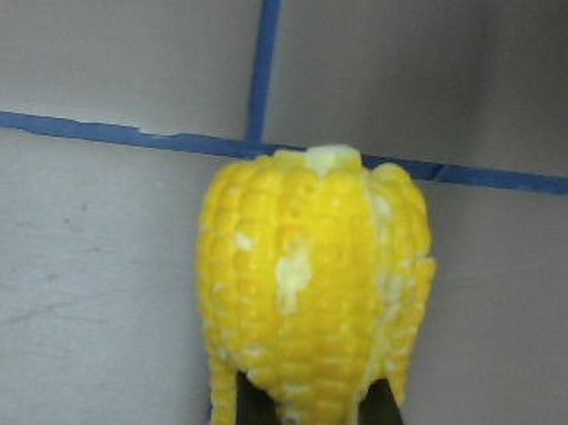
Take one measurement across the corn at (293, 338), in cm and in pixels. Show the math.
Physical size ≈ 4.2 cm
Edge pixels: (205, 338), (413, 338)
Size in the image = 413 − 205 = 208 px
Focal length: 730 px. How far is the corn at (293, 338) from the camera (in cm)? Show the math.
Distance = focal length × physical size ÷ size in the image = 730 × 4.2 ÷ 208 = 14.7 cm
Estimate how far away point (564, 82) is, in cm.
40.3
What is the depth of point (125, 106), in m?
0.398
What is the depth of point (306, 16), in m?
0.394
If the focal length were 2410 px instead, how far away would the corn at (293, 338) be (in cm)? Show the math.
Distance = focal length × physical size ÷ size in the image = 2410 × 4.2 ÷ 208 = 48.7 cm
